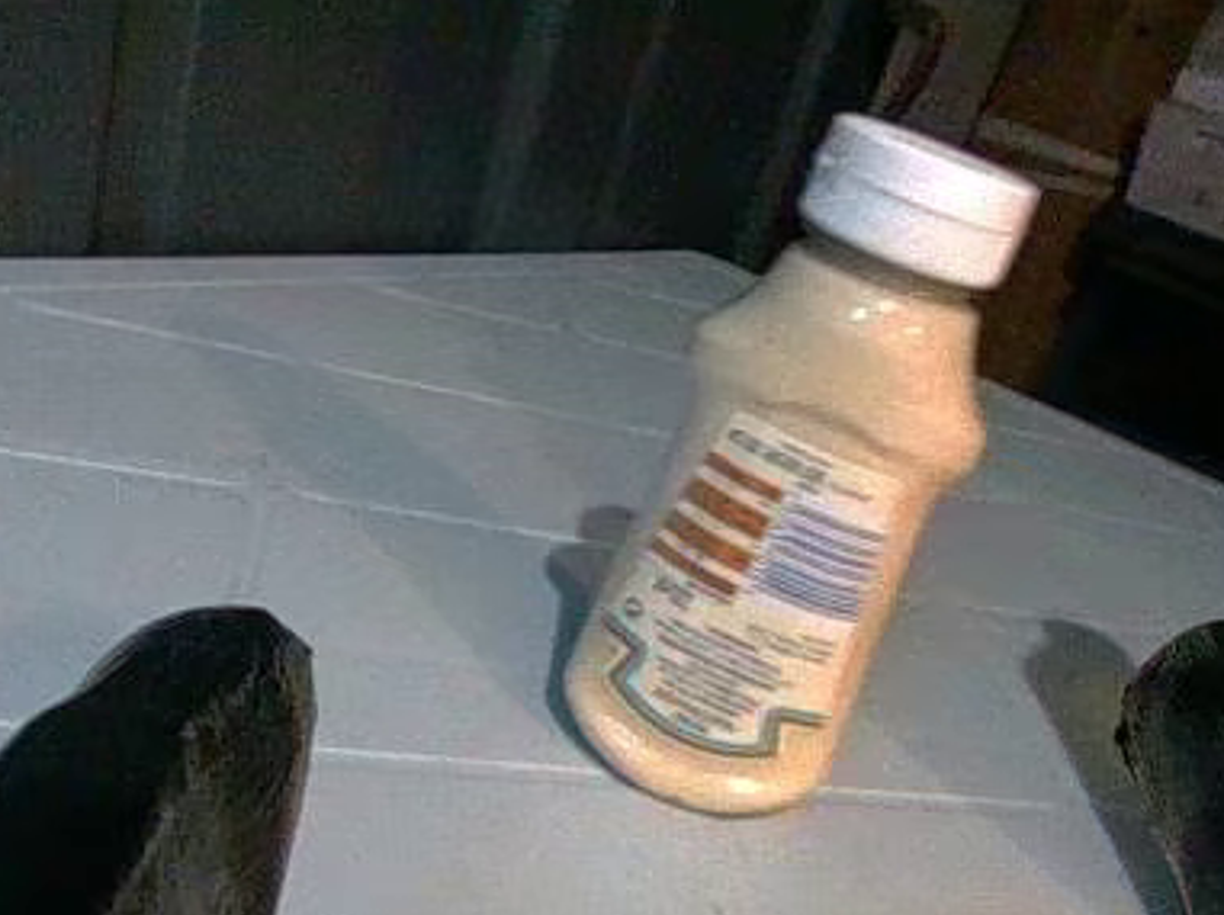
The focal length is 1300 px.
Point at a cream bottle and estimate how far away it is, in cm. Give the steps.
Position in the image: (779, 563)
Edges: (652, 790), (954, 148)
Apparent size = sqrt((954 - 652)^2 + (790 - 148)^2) = 709 px
True size: about 13.3 cm
Depth = focal length * true size / apparent size = 1300 * 13.3 / 709 = 24.4 cm
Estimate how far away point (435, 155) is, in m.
0.621
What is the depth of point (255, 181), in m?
0.530
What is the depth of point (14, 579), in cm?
26.8
